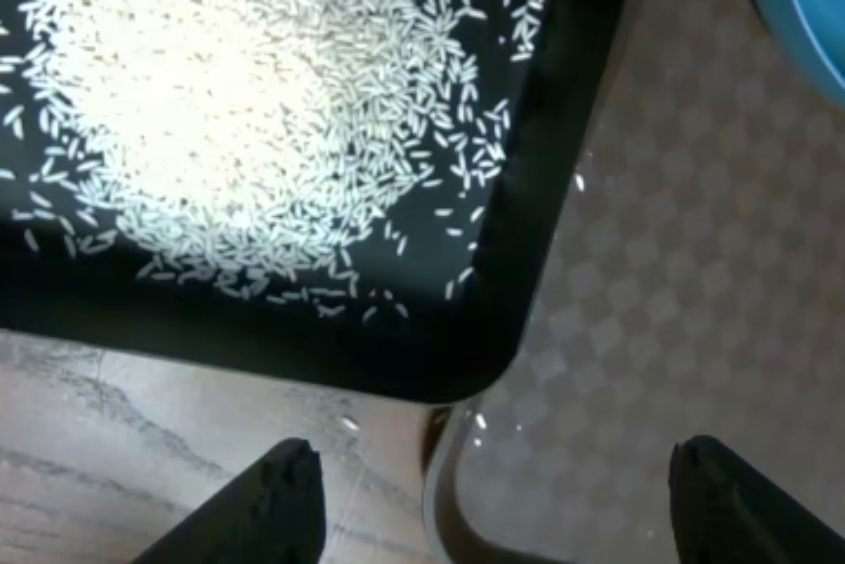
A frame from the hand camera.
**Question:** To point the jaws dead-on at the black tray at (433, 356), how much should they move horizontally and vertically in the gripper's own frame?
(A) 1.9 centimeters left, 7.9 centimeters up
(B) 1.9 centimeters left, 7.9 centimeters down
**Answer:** (B) 1.9 centimeters left, 7.9 centimeters down

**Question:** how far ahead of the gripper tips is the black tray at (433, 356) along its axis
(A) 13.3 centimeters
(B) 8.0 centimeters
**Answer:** (A) 13.3 centimeters

